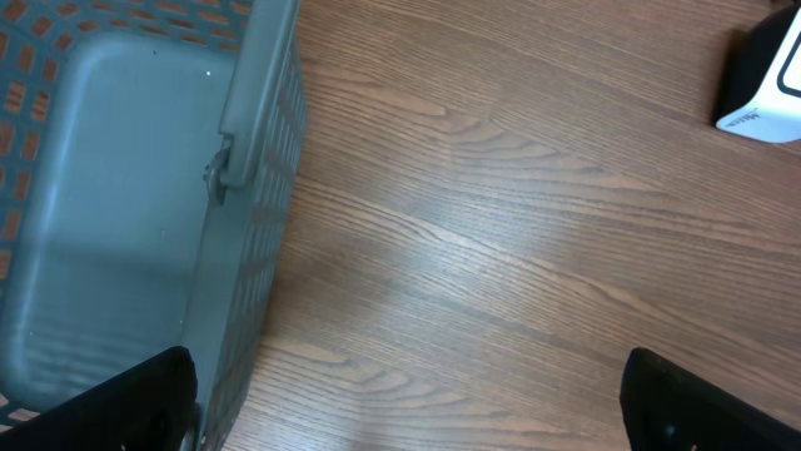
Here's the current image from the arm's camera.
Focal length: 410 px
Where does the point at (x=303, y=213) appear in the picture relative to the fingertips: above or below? above
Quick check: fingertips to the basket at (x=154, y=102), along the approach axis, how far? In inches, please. 13.7
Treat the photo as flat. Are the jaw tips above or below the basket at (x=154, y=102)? below
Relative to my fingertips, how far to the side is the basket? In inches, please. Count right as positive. -9.8
